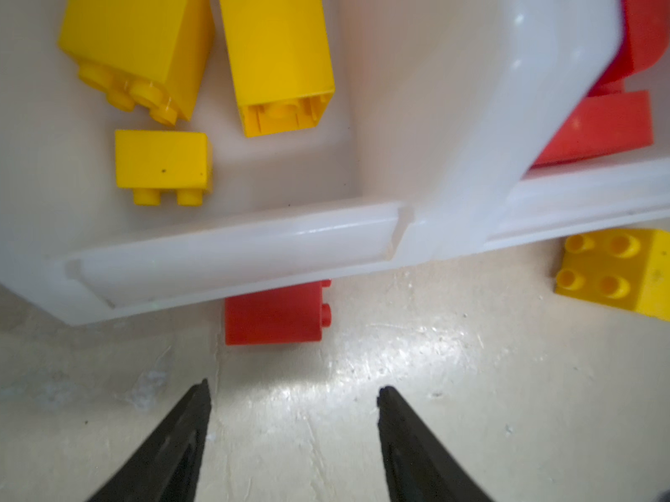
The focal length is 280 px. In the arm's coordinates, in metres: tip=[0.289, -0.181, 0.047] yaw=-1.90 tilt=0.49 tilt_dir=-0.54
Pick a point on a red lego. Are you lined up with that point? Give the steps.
Red lego: at (285, 314)
Spot straight below the gripper: (291, 366)
Error right in the image: about -0.004 m
Error up in the image: about 0.025 m
Image right, in the arm's axes = (cos(yaw), sin(yaw)) = (cos(-1.90), sin(-1.90)) = (-0.323, -0.946)
Image up, in the arm's axes = (-sin(yaw), cos(yaw)) = (0.946, -0.323)
Move = error right * image right + error up * image up = -0.004 * (-0.323, -0.946) + 0.025 * (0.946, -0.323) = (0.025, -0.004) m
Target = tip + move = (0.289, -0.181) + (0.025, -0.004) = (0.314, -0.185) m
Length of the move = sqrt(0.025^2 + (-0.004)^2) = 0.025 m
Lined up (within 0.02 m)? 0.025 >= 0.02, so no
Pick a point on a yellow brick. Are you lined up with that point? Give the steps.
Yellow brick: at (140, 44)
Spot straight below the gripper: (291, 366)
Error right in the image: about -0.048 m
Error up in the image: about 0.106 m
Image right, in the arm's axes = (cos(yaw), sin(yaw)) = (cos(-1.90), sin(-1.90)) = (-0.323, -0.946)
Image up, in the arm's axes = (-sin(yaw), cos(yaw)) = (0.946, -0.323)
Move = error right * image right + error up * image up = -0.048 * (-0.323, -0.946) + 0.106 * (0.946, -0.323) = (0.116, 0.011) m
Target = tip + move = (0.289, -0.181) + (0.116, 0.011) = (0.405, -0.170) m
Length of the move = sqrt(0.116^2 + 0.011^2) = 0.117 m
Lined up (within 0.02 m)? 0.117 >= 0.02, so no
